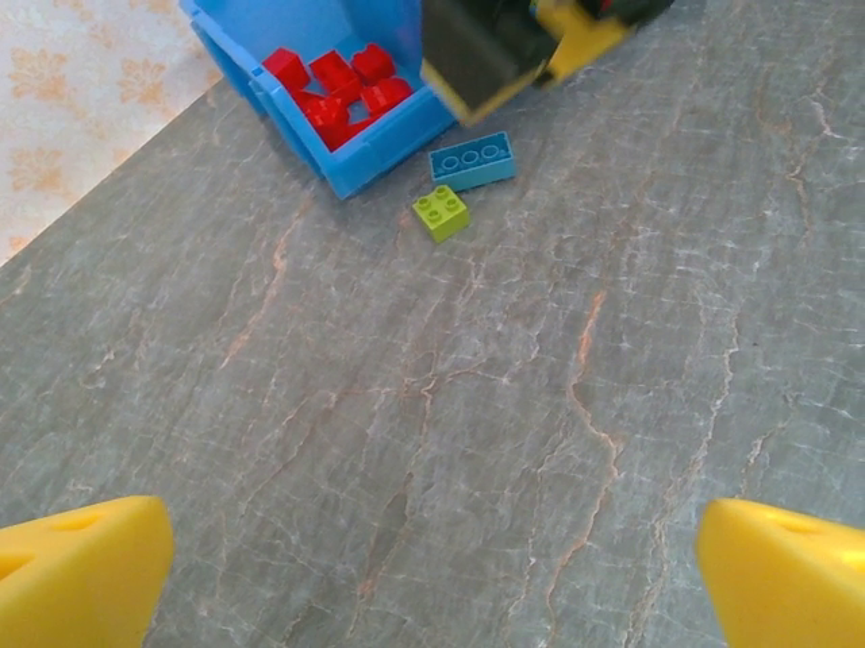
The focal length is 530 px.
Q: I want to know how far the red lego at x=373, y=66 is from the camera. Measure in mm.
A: 505 millimeters.
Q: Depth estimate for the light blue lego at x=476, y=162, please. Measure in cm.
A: 41.3 centimeters.
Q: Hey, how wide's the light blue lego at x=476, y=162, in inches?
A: 1.4 inches.
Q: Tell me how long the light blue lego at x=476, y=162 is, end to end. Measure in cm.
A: 6.5 centimeters.
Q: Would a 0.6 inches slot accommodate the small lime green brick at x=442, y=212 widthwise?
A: No.
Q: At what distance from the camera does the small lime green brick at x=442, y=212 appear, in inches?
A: 15.8 inches.
